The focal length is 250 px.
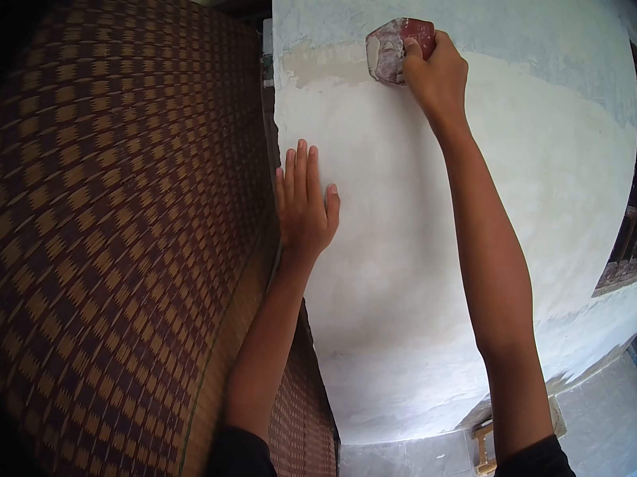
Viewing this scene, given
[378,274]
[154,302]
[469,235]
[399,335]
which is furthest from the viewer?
[399,335]

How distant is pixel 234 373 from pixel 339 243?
27.3 cm

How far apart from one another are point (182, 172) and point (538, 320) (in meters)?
0.88

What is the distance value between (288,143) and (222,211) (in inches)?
5.64

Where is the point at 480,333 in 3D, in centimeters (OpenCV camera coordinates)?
(18.3, 11.0, 22.0)

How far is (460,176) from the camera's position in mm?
208

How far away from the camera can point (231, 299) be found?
0.37 m

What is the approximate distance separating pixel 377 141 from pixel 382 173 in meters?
0.05

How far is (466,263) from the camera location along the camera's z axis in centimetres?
22.6

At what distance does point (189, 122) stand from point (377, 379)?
0.76 metres

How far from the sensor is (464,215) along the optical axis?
0.701ft

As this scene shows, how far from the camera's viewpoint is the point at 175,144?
227 mm

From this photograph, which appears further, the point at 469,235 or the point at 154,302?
the point at 469,235

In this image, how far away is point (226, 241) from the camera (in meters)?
0.37

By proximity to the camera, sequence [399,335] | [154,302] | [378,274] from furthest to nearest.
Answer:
[399,335] > [378,274] > [154,302]

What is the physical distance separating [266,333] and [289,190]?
8.41 inches

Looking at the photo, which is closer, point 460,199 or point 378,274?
point 460,199

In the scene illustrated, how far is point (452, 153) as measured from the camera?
0.683ft

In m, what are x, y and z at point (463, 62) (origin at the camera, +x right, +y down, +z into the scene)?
(0.153, -0.200, 0.182)

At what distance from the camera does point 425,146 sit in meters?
0.32

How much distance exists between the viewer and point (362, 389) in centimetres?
67.2

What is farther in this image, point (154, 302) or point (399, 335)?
point (399, 335)

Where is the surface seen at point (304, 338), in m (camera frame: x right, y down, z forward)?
(-0.053, 0.340, 0.781)
